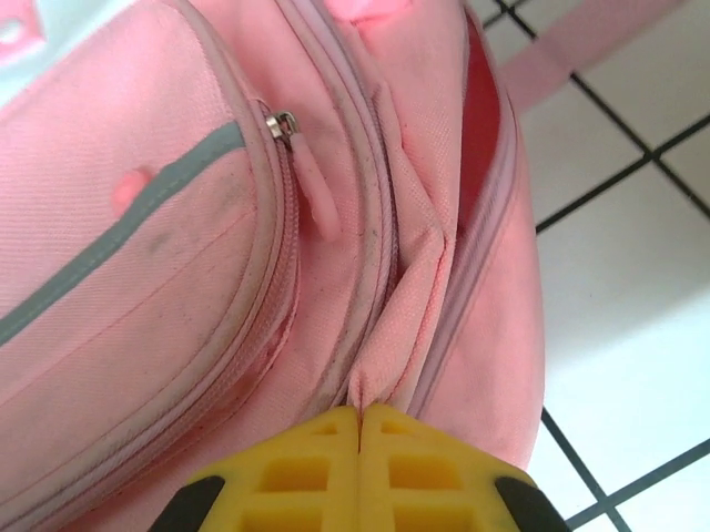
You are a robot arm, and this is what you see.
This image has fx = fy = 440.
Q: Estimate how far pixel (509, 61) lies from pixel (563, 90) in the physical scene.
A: 29 millimetres
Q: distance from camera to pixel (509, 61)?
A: 209 millimetres
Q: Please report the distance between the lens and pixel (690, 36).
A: 191 millimetres
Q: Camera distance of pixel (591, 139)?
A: 192 millimetres
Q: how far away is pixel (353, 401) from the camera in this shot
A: 94 millimetres
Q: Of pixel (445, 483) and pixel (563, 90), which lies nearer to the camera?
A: Pixel (445, 483)
